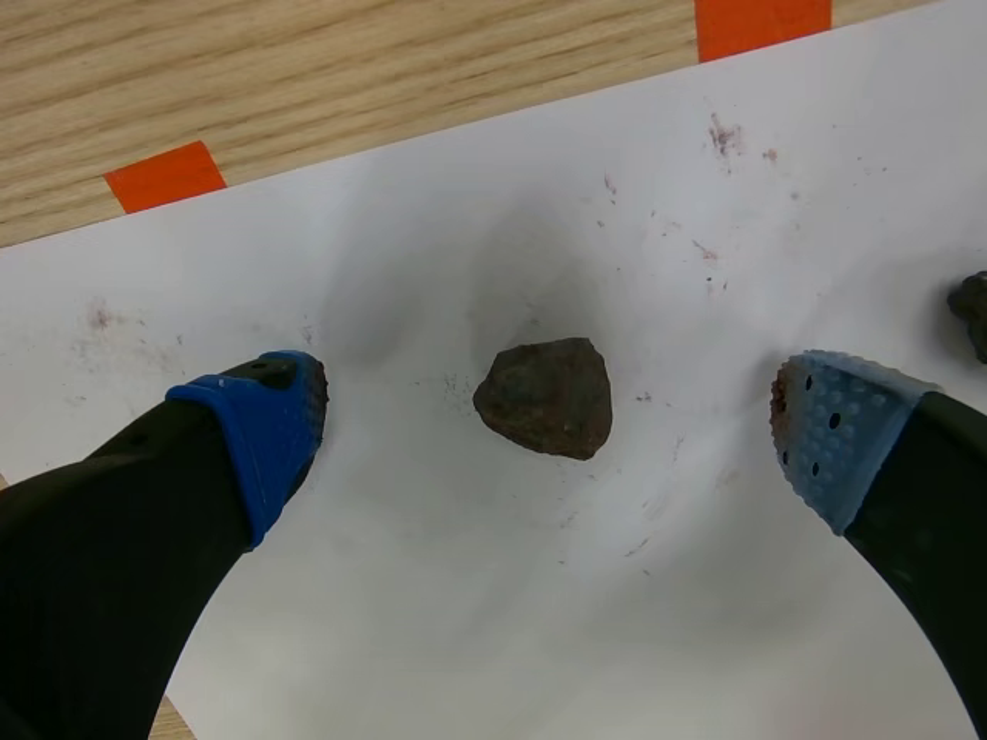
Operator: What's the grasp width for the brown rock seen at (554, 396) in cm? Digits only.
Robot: 2.5
